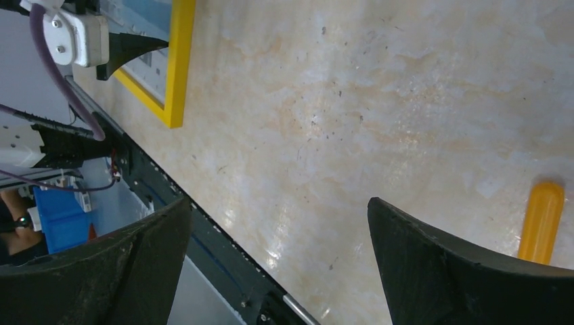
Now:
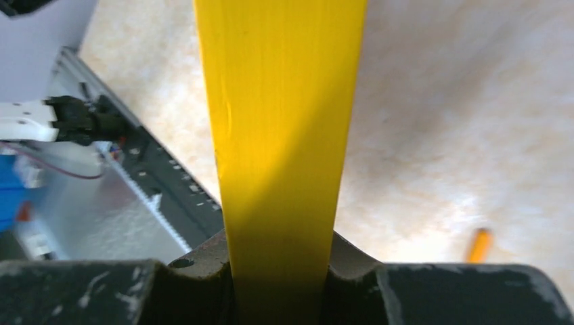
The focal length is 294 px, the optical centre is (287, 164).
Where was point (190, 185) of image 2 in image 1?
[170, 186]
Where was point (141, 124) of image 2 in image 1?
[124, 132]
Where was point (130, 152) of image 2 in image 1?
[122, 162]
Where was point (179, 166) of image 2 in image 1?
[158, 167]
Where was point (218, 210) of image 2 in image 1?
[197, 209]
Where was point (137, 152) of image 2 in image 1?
[126, 160]
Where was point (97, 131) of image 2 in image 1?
[82, 151]
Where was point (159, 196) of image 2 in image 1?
[152, 203]
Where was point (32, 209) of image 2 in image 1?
[95, 229]
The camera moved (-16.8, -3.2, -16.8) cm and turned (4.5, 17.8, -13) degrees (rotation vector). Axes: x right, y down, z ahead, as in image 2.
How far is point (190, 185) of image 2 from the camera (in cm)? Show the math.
Match in image 1: (170, 186)
Lens distortion: small
Without the rotation = (170, 186) rotated by (-4.5, -17.8, 13) degrees = (39, 172)
Shift in x = 39 - 190 = -151 px
Pixels from centre = 39 - 287 = -248 px
Depth = (focal length * move right - pixels from centre * move ahead) / shift = (294 * (-16.8) - (-248) * (-16.8)) / (-151) = (-4939.2 - 4166.4) / (-151) = -9105.6 / (-151) = 60.3 cm
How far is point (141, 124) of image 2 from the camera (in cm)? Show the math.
Match in image 1: (124, 132)
Lens distortion: small
Without the rotation = (124, 132) rotated by (-4.5, -17.8, 13) degrees = (-9, 93)
Shift in x = -9 - 141 = -150 px
Pixels from centre = -9 - 287 = -296 px
Depth = (focal length * move right - pixels from centre * move ahead) / shift = (294 * (-16.8) - (-296) * (-16.8)) / (-150) = (-4939.2 - 4972.8) / (-150) = -9912 / (-150) = 66.1 cm
